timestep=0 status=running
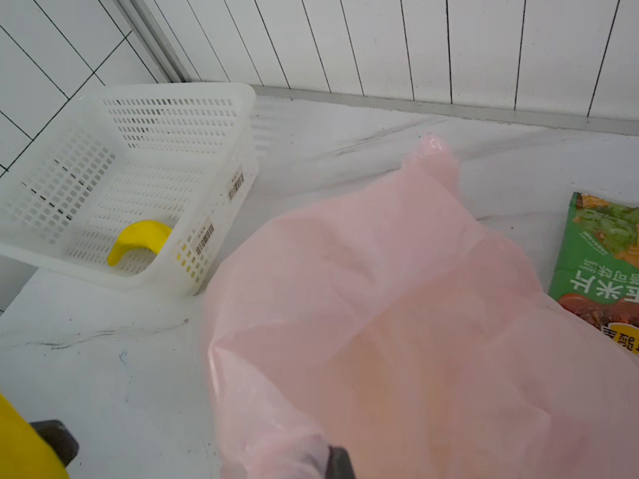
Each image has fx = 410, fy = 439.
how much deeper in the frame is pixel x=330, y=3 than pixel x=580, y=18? 12.2 centimetres
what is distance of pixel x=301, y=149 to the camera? 55.6 centimetres
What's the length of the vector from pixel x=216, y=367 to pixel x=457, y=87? 47.4 centimetres
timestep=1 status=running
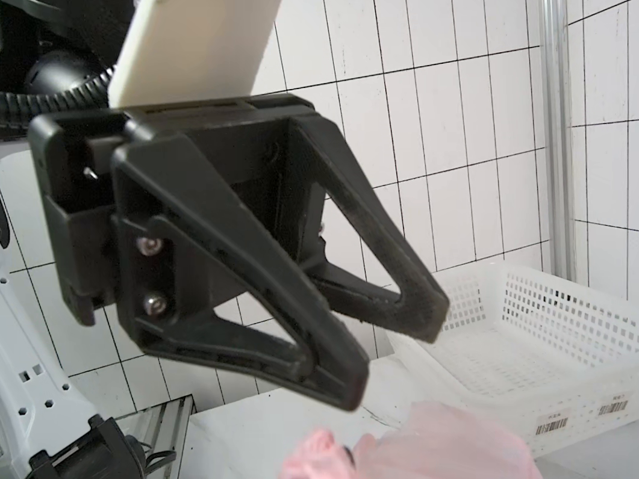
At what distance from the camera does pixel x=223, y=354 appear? 12.0 centimetres
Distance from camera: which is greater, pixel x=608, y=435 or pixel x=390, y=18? Pixel x=390, y=18
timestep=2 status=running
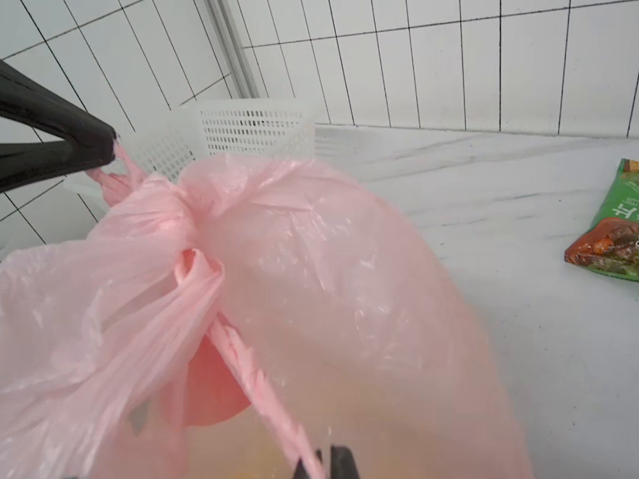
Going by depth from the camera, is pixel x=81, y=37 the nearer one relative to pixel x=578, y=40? No
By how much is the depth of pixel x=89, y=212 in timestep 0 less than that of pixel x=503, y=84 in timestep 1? 9.5 centimetres
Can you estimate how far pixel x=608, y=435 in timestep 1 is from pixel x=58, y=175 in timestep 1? 54.8 centimetres
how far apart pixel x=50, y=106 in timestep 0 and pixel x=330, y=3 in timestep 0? 44.9 centimetres
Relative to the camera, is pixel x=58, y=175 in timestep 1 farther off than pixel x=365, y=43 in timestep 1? No
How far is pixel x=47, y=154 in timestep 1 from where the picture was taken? 10.5 centimetres
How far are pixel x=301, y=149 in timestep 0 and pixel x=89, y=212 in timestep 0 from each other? 34.3 centimetres
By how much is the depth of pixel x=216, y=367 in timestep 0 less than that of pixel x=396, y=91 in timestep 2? 52.8 centimetres
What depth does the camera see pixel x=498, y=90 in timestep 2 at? 57.5 centimetres
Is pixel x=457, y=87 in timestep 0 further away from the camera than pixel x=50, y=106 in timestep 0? No
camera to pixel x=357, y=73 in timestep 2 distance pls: 70.7 centimetres
